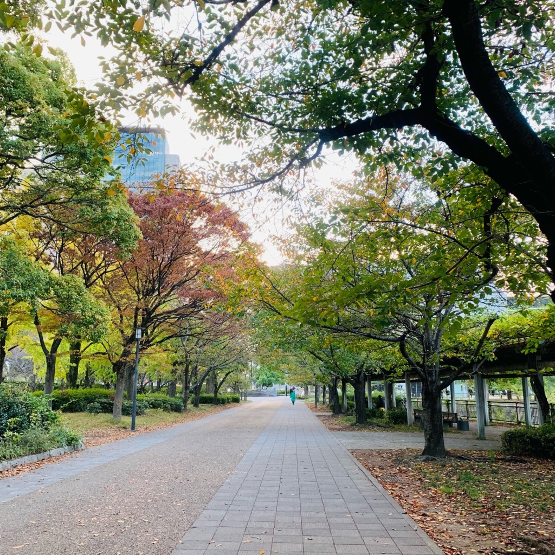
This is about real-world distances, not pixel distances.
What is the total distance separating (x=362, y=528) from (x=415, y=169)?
426cm

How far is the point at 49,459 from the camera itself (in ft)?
29.7

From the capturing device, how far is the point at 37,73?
9656mm

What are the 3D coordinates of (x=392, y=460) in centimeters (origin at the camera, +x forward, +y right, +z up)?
(994, 269, -428)

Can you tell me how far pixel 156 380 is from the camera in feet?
141

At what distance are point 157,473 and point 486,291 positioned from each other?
21.7ft

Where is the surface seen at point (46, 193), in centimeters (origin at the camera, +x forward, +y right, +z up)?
(1109, -603, 220)

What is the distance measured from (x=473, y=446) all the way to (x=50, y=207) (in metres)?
14.6

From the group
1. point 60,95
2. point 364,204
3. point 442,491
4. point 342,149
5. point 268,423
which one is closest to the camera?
point 342,149

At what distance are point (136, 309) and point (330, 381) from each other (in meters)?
13.9

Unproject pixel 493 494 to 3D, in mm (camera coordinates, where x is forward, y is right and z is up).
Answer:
(6723, 3419, -3436)

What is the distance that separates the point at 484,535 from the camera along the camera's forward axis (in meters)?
4.78

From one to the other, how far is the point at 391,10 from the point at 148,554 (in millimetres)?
5385

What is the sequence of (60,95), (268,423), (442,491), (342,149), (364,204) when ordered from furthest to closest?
(268,423) → (60,95) → (364,204) → (442,491) → (342,149)

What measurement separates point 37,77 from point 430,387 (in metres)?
11.4

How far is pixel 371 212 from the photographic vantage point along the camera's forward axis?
23.9ft

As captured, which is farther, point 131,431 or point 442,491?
point 131,431

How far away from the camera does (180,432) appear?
52.1 ft

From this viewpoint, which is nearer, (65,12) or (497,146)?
(65,12)

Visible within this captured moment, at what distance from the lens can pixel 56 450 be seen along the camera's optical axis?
31.5 feet

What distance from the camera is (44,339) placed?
25.7 metres

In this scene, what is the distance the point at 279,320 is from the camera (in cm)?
1046

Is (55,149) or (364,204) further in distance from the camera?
(55,149)
